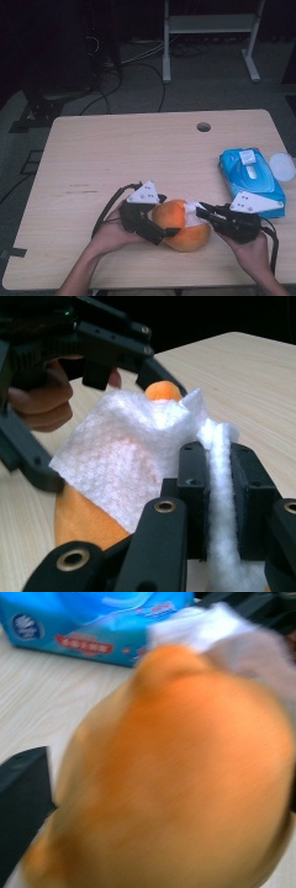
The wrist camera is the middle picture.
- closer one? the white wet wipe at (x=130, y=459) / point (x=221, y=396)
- the white wet wipe at (x=130, y=459)
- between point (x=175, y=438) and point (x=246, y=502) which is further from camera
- point (x=175, y=438)
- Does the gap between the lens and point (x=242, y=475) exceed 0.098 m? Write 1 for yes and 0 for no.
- 0
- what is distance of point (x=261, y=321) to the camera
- ~1.158 m
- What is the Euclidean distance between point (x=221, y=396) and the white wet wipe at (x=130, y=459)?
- ~0.323 m
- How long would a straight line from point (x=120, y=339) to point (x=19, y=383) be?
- ~0.076 m
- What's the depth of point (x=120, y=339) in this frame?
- ~0.181 m
